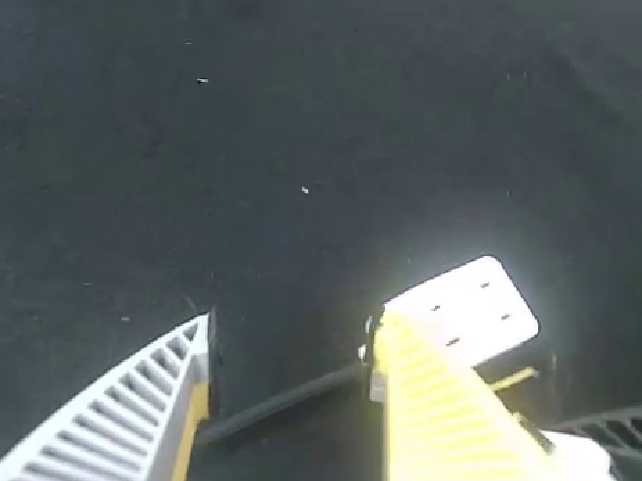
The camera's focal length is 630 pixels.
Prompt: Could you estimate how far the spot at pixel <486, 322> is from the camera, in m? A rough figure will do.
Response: 0.21 meters.

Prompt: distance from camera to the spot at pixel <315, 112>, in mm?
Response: 258 millimeters.

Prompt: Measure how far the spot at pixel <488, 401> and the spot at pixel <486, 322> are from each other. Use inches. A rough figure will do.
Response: 5 inches.

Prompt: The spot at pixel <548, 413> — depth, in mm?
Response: 218 millimeters.

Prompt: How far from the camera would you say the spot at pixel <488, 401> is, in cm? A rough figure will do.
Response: 10 centimeters.

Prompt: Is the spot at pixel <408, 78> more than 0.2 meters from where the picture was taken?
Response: Yes.

